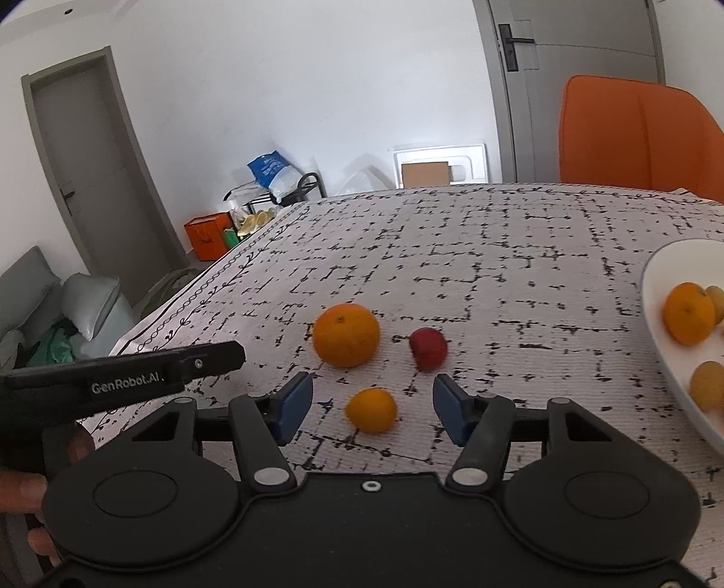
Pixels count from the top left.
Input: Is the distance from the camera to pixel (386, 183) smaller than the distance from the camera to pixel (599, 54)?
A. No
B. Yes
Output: A
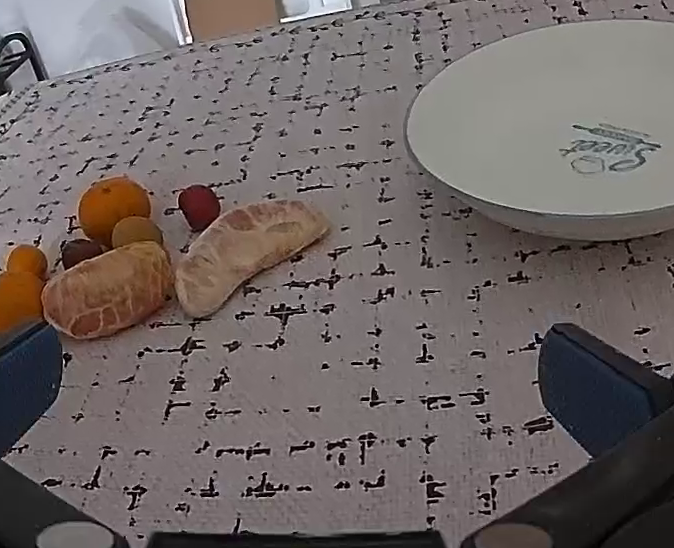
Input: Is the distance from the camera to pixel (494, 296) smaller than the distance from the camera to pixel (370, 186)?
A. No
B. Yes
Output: B
